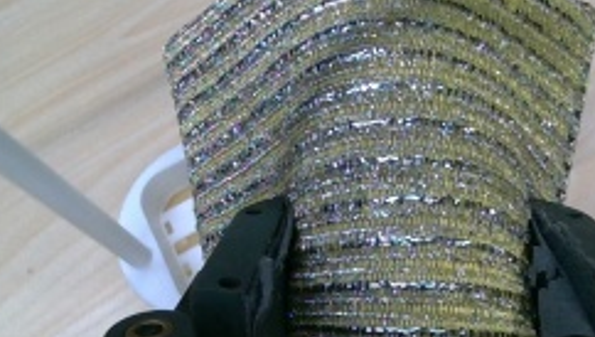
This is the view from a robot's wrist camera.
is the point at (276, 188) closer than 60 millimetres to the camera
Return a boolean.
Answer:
false
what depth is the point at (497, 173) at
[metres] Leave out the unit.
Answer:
0.089
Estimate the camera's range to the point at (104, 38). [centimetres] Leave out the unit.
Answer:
25.5
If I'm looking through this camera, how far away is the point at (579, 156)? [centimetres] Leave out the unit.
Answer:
18.7
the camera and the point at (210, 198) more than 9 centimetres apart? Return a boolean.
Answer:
true
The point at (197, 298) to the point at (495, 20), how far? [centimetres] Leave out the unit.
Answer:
7.1
